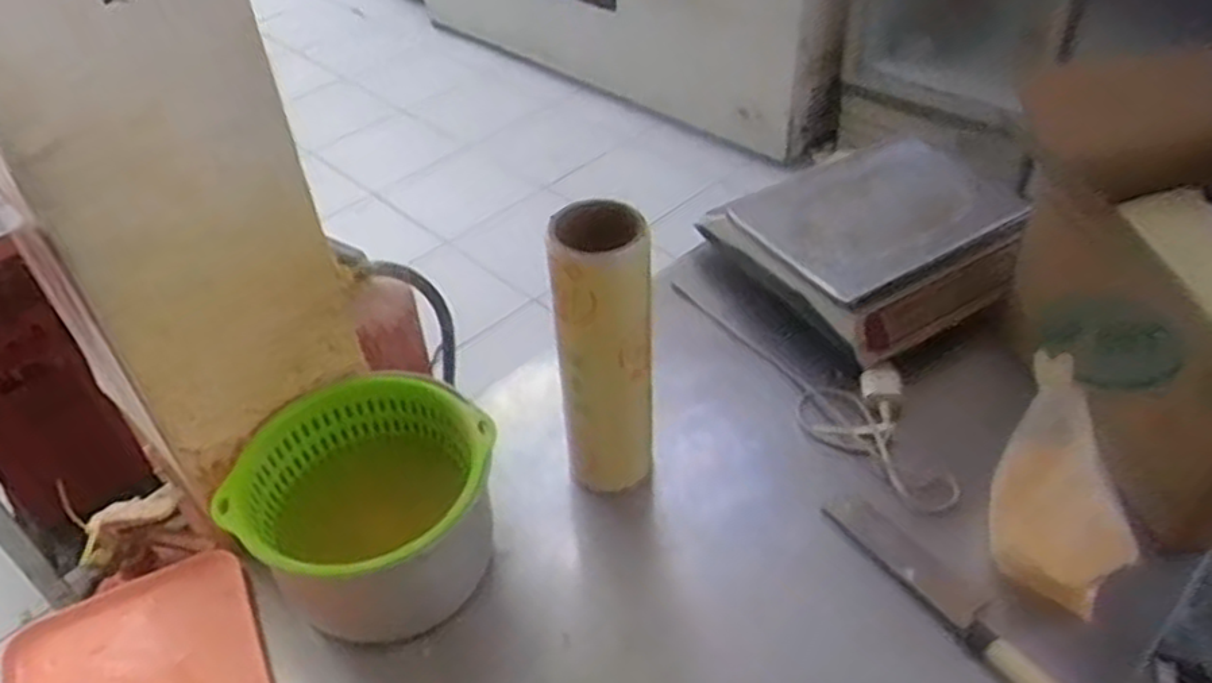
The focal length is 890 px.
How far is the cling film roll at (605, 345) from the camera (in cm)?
86.1
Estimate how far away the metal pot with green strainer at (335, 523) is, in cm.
84.8
